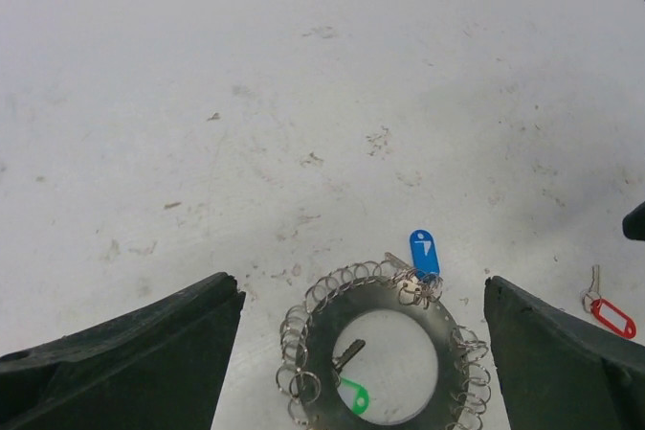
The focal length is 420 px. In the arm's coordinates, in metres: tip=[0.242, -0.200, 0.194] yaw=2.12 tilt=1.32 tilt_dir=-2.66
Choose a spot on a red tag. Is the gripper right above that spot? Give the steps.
Red tag: pixel (611, 316)
Spot straight below the gripper: (304, 355)
Gap right in the image ≈ 0.282 m
Gap up in the image ≈ 0.045 m
Image right, in the arm's axes = (cos(yaw), sin(yaw)) = (cos(2.12), sin(2.12)) = (-0.522, 0.853)
Image up, in the arm's axes = (-sin(yaw), cos(yaw)) = (-0.853, -0.522)
Move = gap right · image right + gap up · image up = 0.282 · (-0.522, 0.853) + 0.045 · (-0.853, -0.522) = (-0.186, 0.217) m
Goal = tip + move = (0.242, -0.200) + (-0.186, 0.217) = (0.056, 0.017) m
Length of the move = √((-0.186)² + 0.217²) = 0.286 m
Lined up (within 0.02 m)? 0.286 ≥ 0.02, so no
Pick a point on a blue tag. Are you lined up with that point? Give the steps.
Blue tag: pixel (422, 244)
Spot straight below the gripper: (304, 355)
Gap right in the image ≈ 0.096 m
Gap up in the image ≈ 0.099 m
Image right, in the arm's axes = (cos(yaw), sin(yaw)) = (cos(2.12), sin(2.12)) = (-0.522, 0.853)
Image up, in the arm's axes = (-sin(yaw), cos(yaw)) = (-0.853, -0.522)
Move = gap right · image right + gap up · image up = 0.096 · (-0.522, 0.853) + 0.099 · (-0.853, -0.522) = (-0.135, 0.030) m
Goal = tip + move = (0.242, -0.200) + (-0.135, 0.030) = (0.107, -0.170) m
Length of the move = √((-0.135)² + 0.030²) = 0.138 m
Lined up (within 0.02 m)? 0.138 ≥ 0.02, so no
